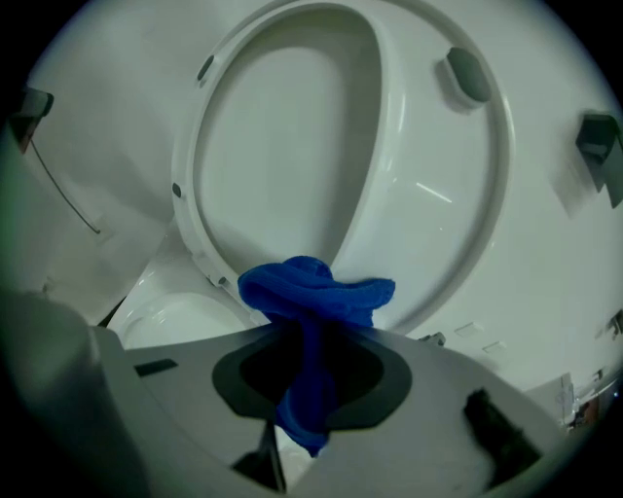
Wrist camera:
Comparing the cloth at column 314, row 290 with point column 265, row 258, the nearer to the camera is the cloth at column 314, row 290.
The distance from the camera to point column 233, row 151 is 14.3 centimetres.
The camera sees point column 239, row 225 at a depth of 18.5 centimetres.
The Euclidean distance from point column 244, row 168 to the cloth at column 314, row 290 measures 15.0 centimetres.
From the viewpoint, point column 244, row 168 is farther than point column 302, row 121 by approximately 4.7 centimetres.
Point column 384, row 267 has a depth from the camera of 9.5 centimetres.
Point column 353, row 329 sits 8.4 centimetres from the camera.
